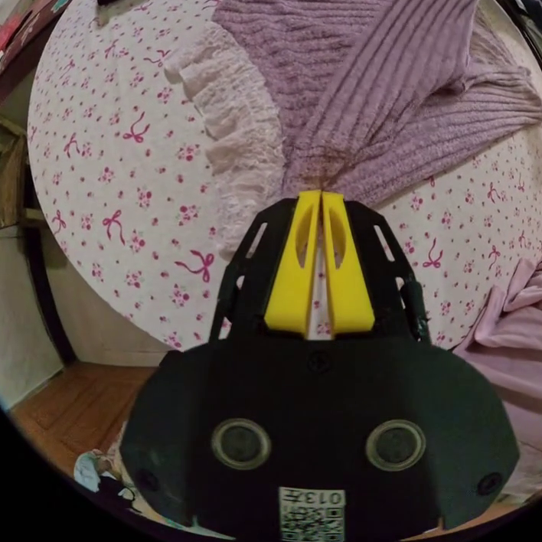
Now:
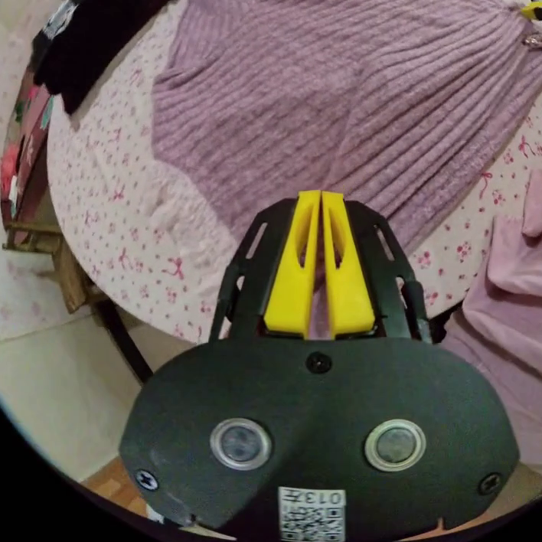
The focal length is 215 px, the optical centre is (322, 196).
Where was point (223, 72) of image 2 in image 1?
[337, 66]
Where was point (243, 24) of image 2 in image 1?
[363, 29]
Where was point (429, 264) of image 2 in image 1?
[448, 312]
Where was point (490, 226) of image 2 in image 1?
[488, 292]
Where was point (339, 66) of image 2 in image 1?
[439, 126]
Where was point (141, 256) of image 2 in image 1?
[146, 231]
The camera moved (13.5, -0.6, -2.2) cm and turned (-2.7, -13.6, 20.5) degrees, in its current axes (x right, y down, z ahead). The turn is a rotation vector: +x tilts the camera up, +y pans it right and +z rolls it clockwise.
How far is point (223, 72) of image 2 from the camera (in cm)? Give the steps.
Match in image 1: (337, 66)
Lens distortion: too large to triangulate
Depth ≈ 22.8 cm
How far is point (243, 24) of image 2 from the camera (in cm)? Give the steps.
Match in image 1: (363, 29)
Lens distortion: too large to triangulate
Depth ≈ 23.8 cm
